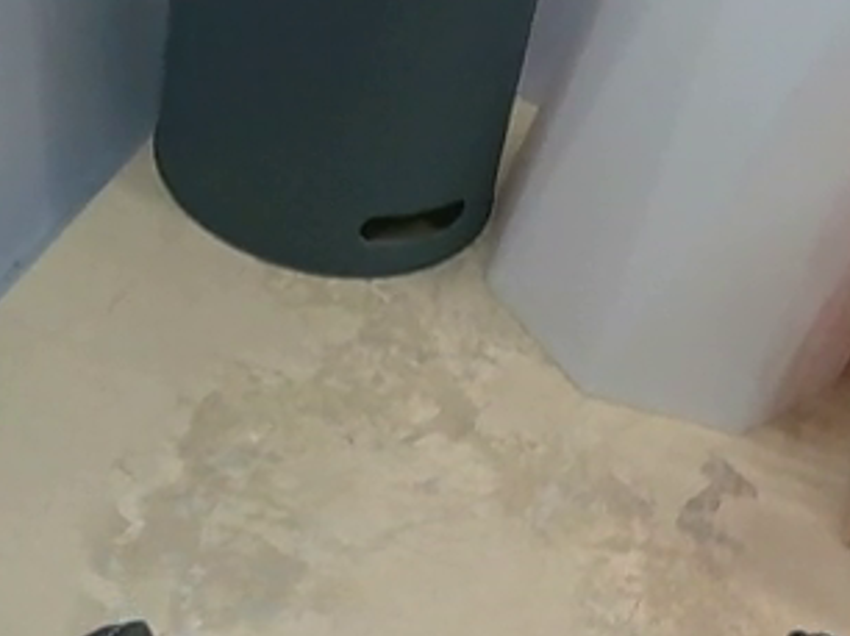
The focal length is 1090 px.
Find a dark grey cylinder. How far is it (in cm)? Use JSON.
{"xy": [356, 26], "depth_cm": 46.2}
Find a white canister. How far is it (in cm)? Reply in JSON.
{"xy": [787, 109], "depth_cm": 43.5}
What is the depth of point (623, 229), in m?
0.498
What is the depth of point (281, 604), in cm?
44.0
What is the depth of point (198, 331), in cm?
51.2
